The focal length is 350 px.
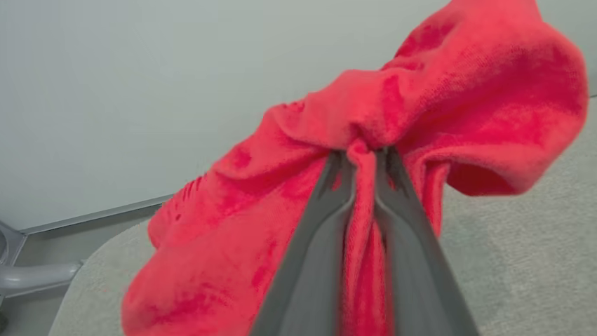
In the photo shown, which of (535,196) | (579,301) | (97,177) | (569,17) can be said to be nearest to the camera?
(579,301)

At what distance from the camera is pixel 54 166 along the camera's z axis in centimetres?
72.2

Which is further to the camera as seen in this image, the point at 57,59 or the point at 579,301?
the point at 57,59

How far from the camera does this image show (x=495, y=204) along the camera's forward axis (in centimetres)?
26.6

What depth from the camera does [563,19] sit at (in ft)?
1.591

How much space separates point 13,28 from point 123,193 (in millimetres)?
390

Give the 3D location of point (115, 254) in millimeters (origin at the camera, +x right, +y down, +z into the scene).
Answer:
(-172, 81, 361)

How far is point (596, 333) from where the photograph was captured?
0.638 feet

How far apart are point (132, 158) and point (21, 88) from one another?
205 millimetres

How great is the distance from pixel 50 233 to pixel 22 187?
4.82 inches

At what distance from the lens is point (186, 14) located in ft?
1.580

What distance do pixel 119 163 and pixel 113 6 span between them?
0.336 meters

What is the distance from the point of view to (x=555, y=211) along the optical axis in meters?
0.248

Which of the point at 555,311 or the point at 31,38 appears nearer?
the point at 555,311

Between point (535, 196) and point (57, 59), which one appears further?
point (57, 59)

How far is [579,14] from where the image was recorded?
47.9 cm

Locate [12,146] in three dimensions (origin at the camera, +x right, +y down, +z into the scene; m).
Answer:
(-0.511, -0.040, 0.675)

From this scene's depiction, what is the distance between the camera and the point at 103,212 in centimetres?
83.8

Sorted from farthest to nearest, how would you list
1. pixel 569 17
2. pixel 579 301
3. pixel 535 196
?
pixel 569 17
pixel 535 196
pixel 579 301

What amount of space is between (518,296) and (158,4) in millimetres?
524

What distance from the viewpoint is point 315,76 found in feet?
1.854

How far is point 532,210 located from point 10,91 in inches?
28.79

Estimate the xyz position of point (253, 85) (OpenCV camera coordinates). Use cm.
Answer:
(-7.5, -13.9, 57.9)
